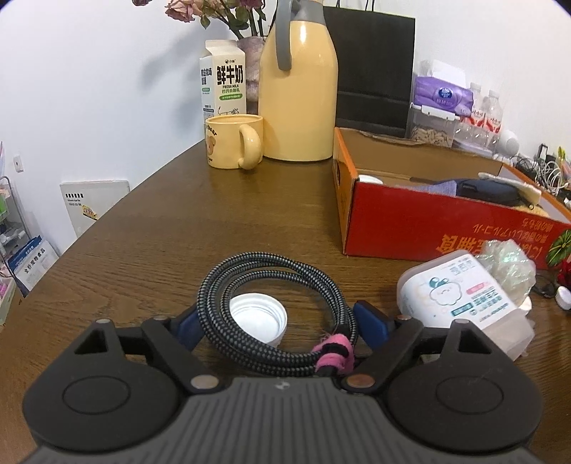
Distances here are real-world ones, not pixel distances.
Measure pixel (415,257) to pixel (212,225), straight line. 20.2 centimeters
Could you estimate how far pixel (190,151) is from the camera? 49.9 centimeters
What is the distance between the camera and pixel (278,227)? 26.8 centimeters
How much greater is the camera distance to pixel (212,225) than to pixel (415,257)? 4.9 centimeters
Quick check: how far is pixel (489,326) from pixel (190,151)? 54.4 centimeters
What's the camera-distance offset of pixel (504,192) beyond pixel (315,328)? 5.8 centimeters
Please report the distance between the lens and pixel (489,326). 10.3 centimeters
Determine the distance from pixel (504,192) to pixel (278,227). 26.6 centimeters
